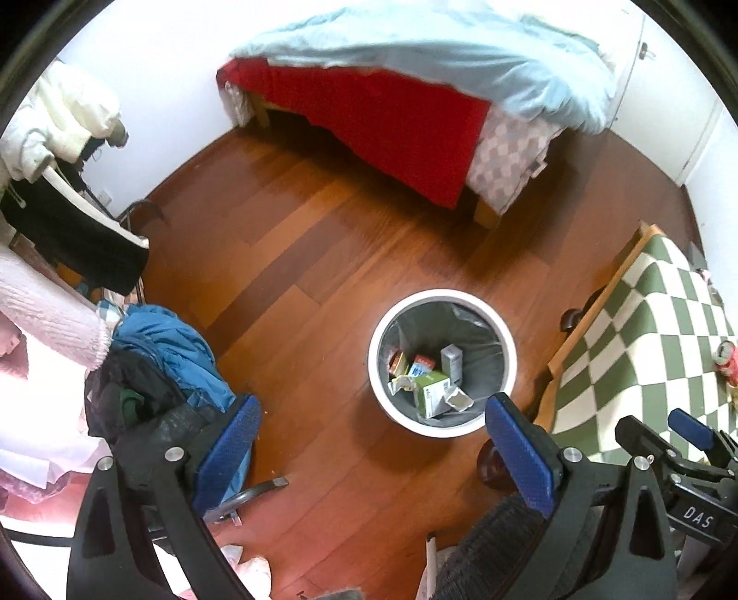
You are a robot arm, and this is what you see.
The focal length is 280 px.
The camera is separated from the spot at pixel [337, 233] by 90.9 cm.
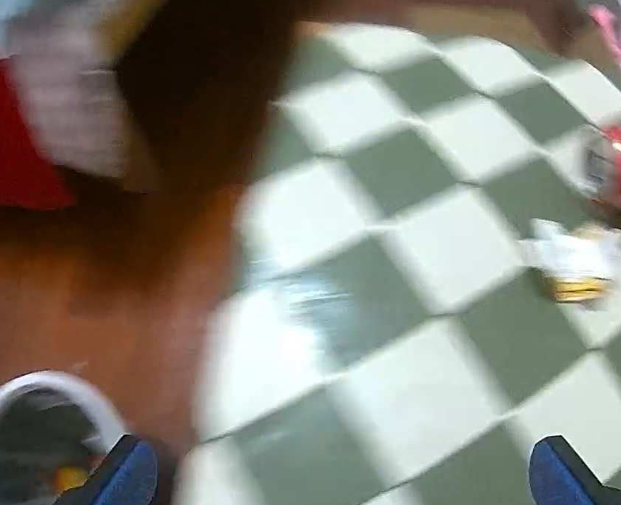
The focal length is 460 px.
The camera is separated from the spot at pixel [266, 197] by 33.8 cm.
